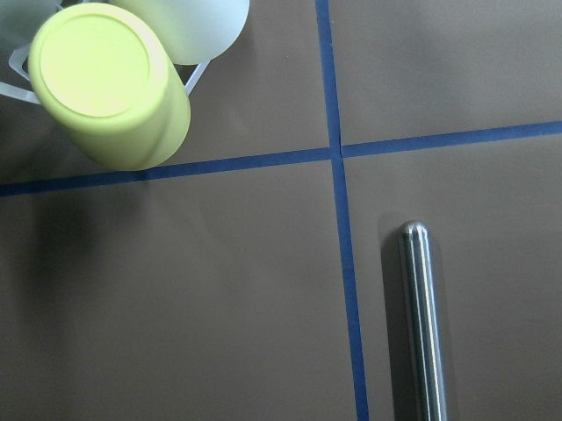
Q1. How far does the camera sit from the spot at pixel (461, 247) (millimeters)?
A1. Approx. 325 mm

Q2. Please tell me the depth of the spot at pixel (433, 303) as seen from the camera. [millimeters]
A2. Approx. 314 mm

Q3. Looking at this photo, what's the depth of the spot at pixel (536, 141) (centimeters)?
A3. Approx. 31.7 cm

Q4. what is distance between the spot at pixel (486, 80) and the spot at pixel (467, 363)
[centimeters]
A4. Approx. 22.6 cm

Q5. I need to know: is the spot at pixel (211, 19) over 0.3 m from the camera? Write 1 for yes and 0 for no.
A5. 0

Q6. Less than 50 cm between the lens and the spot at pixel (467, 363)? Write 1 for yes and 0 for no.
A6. 1

